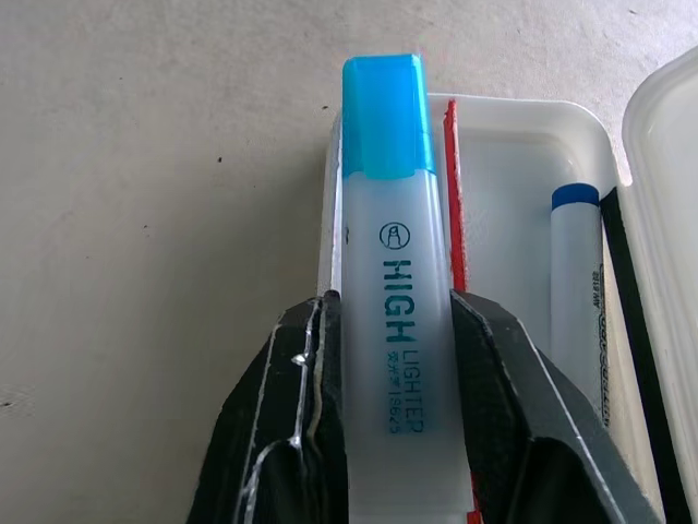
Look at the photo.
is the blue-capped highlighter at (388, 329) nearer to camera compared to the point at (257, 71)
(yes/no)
Yes.
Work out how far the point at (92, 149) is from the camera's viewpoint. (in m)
0.141 meters.
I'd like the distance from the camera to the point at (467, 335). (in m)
0.081 meters.
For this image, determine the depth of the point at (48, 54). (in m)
0.155 meters.
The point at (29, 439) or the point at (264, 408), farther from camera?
The point at (29, 439).
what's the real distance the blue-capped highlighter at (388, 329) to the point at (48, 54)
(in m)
0.161 meters.
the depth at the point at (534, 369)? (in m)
0.066 meters.
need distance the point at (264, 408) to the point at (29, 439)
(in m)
0.088 meters.
